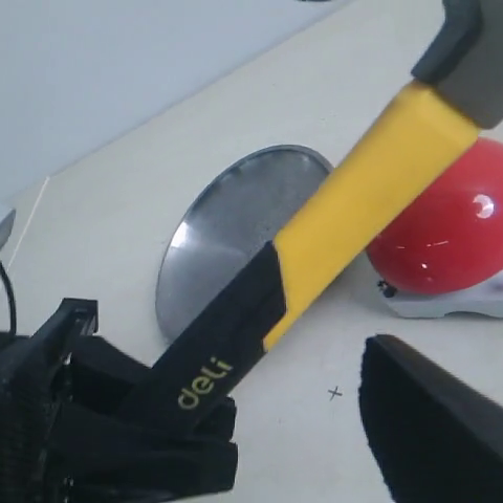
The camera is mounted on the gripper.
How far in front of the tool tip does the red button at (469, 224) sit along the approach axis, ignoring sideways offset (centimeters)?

around 13.2 centimeters

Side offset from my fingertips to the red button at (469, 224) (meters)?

0.129 meters right

